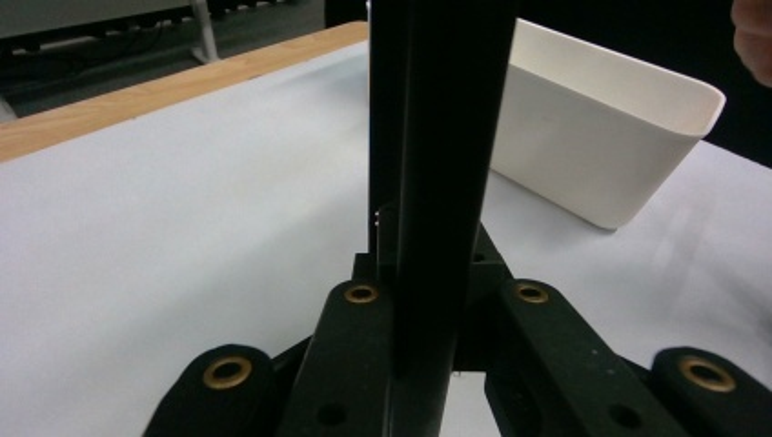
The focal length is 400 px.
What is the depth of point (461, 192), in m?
0.060
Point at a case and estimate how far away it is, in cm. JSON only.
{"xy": [437, 182], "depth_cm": 6.0}
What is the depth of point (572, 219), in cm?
31.7
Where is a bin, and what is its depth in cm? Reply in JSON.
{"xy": [601, 155], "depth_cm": 27.1}
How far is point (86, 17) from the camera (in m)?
1.339
